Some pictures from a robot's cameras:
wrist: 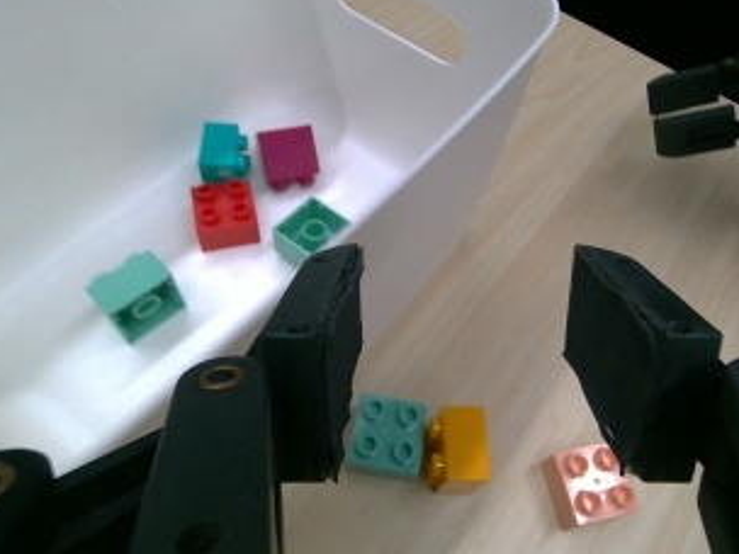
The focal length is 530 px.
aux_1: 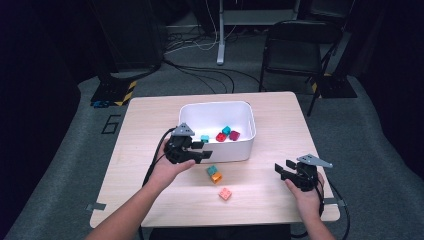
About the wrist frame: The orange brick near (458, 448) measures 25 millimetres across.
